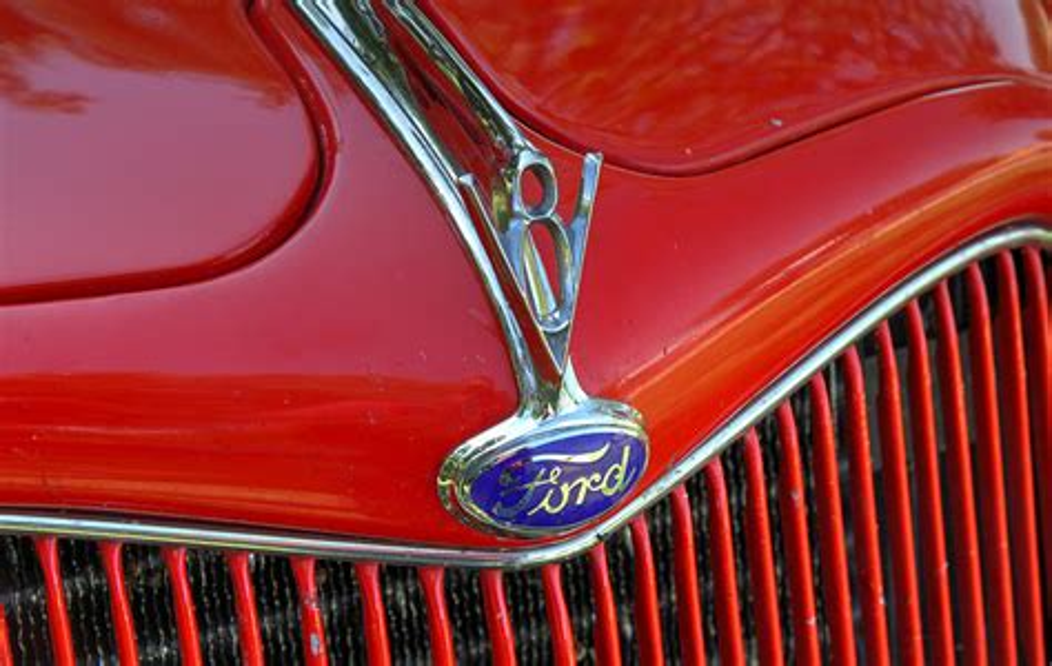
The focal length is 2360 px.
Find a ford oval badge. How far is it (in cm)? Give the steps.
Pixel: (549, 471)
Endpoints: (444, 500), (646, 442)
Size in pixels = √((646 - 444)² + (500 - 442)²) = 210 px
Actual size ≈ 7.0 cm
Distance = focal length × actual size / size in pixels = 2360 × 7.0 / 210 = 78.7 cm
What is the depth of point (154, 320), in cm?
75.9
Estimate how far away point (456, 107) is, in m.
0.798
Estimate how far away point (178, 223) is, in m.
0.768
